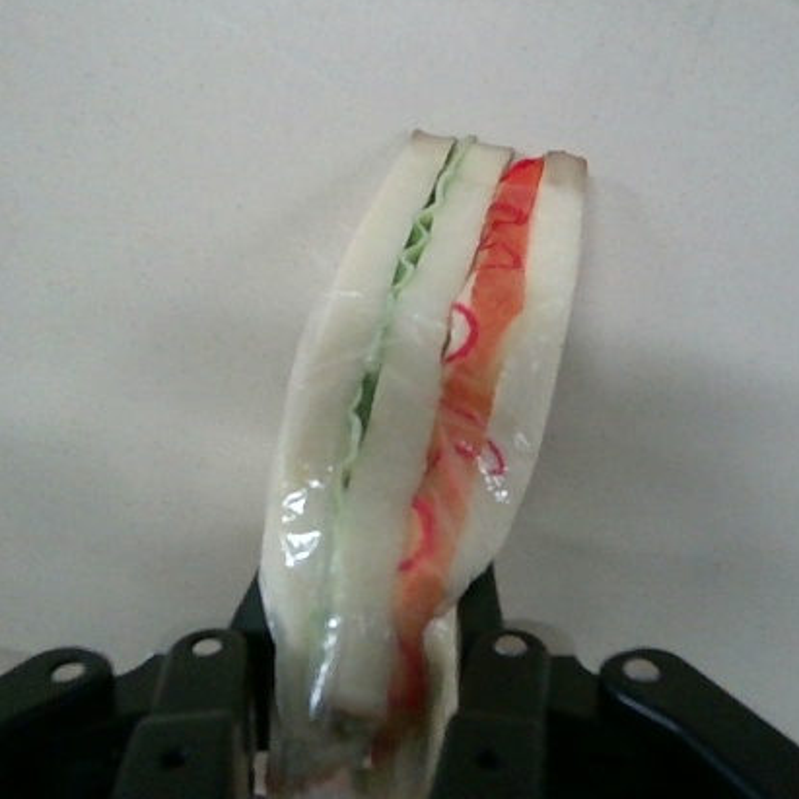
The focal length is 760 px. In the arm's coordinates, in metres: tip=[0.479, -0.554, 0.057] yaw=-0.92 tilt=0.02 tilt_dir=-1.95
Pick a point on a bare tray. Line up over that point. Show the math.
Bare tray: at (45, 255)
Where the gripper would land: (383, 584)
Gap right in the image ~ -0.092 m
Gap up in the image ~ 0.069 m
Image right, in the arm's axes = (cos(yaw), sin(yaw)) = (cos(-0.92), sin(-0.92)) = (0.606, -0.796)
Image up, in the arm's axes = (-sin(yaw), cos(yaw)) = (0.796, 0.606)
Move = gap right * image right + gap up * image up = -0.092 * (0.606, -0.796) + 0.069 * (0.796, 0.606) = (-0.001, 0.115) m
Target = tip + move = (0.479, -0.554) + (-0.001, 0.115) = (0.478, -0.439) m
Distance to move = sqrt((-0.001)**2 + 0.115**2) = 0.115 m
Lined up before the move (within 0.02 m)? 0.115 >= 0.02, so no
